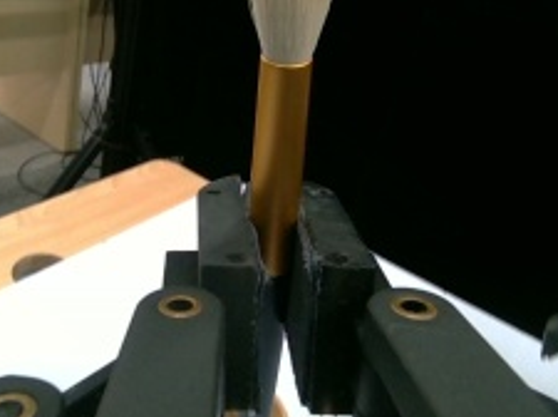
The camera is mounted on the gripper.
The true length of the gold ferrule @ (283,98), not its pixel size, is 0.04 metres.
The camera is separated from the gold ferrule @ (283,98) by 0.09 metres.
